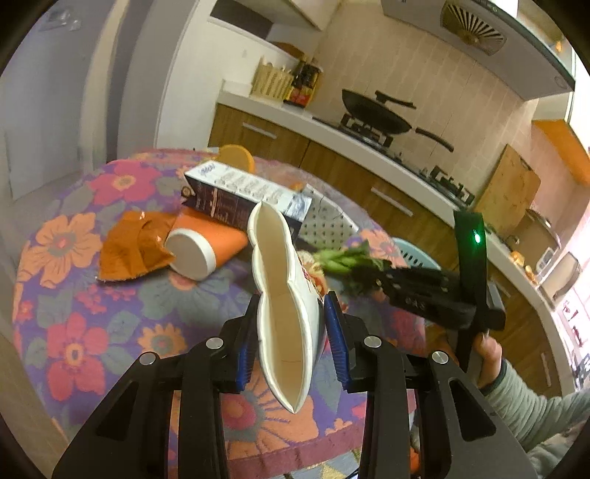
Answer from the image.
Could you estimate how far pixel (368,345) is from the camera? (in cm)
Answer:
7.3 cm
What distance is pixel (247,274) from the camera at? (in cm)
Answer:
23.7 cm
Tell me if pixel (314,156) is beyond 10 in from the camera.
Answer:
yes
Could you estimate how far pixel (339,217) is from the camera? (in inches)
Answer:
10.1 in
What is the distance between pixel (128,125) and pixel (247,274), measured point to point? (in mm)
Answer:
831 mm
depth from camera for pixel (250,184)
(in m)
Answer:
0.226 m
